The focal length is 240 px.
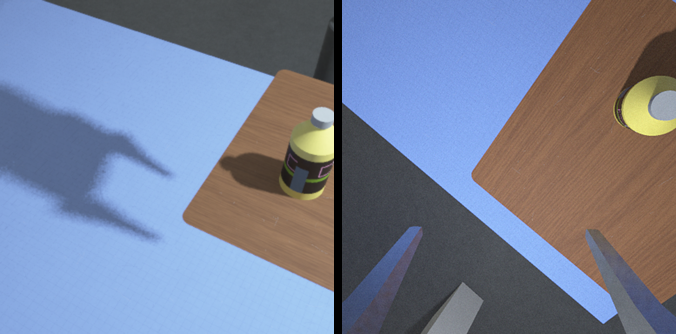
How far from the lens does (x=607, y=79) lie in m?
0.392

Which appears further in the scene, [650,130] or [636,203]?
[636,203]

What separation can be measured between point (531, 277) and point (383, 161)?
1.170 m

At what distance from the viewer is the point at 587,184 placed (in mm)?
436

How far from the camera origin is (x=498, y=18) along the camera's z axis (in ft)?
1.367

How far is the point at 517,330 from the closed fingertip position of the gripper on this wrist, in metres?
1.741

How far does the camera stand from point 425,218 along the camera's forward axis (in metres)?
1.554

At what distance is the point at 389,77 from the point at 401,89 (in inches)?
1.49

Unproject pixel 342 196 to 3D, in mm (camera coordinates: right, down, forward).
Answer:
(-1206, 213, 1720)

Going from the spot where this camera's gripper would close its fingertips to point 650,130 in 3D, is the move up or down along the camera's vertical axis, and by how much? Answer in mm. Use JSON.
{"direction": "up", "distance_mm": 75}

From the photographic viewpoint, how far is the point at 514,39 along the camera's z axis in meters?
0.417

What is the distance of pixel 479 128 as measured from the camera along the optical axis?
0.469 meters

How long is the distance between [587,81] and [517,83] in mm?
117

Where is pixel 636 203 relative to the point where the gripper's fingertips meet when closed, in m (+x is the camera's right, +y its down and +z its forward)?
(0.219, 0.030, 0.301)

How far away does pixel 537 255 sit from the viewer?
495 mm

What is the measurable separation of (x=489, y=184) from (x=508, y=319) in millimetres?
1409

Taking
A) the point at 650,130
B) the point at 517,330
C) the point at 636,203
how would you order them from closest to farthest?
the point at 650,130
the point at 636,203
the point at 517,330

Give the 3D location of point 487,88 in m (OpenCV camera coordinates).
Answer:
(-0.040, -0.146, 0.448)

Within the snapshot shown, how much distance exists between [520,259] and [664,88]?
1.318 metres

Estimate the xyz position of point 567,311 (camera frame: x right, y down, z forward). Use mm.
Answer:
(337, 831, 1413)

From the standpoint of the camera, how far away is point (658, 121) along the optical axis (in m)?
0.277

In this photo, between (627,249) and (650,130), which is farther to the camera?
(627,249)

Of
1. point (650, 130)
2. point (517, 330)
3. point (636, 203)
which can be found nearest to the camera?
point (650, 130)

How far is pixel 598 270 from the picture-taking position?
46.6 cm

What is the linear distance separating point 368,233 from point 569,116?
5.953 feet

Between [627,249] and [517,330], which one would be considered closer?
[627,249]
